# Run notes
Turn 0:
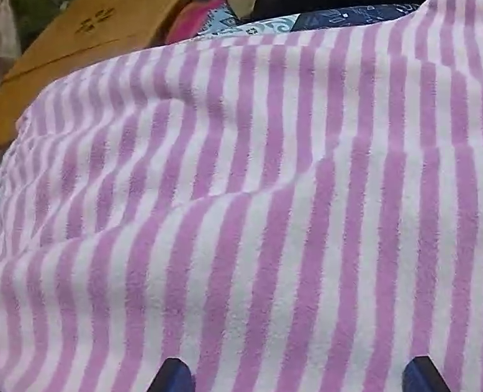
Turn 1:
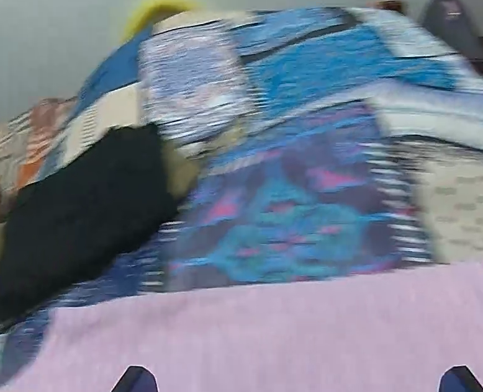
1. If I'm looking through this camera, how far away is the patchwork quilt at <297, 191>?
30.6 cm
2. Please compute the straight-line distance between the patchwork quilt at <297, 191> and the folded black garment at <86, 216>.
22.0 cm
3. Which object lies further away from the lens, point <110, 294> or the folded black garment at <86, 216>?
the folded black garment at <86, 216>
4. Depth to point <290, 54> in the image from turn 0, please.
17.4 cm
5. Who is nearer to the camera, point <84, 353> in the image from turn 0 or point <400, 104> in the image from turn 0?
point <84, 353> in the image from turn 0
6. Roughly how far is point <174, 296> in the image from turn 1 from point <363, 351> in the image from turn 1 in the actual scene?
13.4 cm
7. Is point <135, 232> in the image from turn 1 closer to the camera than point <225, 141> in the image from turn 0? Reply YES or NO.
NO
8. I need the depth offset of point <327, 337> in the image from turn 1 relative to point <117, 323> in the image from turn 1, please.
-5.5 cm
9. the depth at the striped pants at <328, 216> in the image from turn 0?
12.2 cm
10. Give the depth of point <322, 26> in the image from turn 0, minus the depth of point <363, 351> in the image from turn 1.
6.9 cm
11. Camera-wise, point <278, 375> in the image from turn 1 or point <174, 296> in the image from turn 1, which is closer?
point <278, 375> in the image from turn 1
